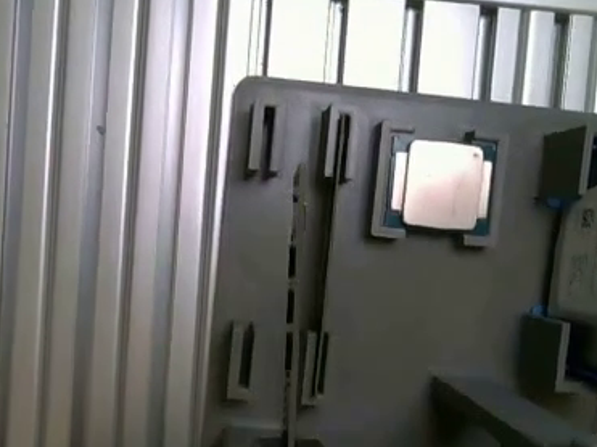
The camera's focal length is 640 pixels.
What's the range from the camera to the square chip at (436, 185)? (Unit: meters)
=> Estimated at 0.321 meters.
What's the range from the camera to the grey tray at (396, 348)? (Unit: meters)
=> Estimated at 0.329 meters.
What's the range from the camera to pixel (361, 34)? (Unit: meters)
=> Estimated at 0.340 meters.
What's the range from the camera to the ribbed metal table at (42, 283)? (Unit: meters)
=> Estimated at 0.310 meters.
What's the range from the camera to pixel (7, 344)? (Unit: meters)
=> Estimated at 0.307 meters.
What's the range from the camera to pixel (327, 295)? (Unit: meters)
=> Estimated at 0.317 meters.
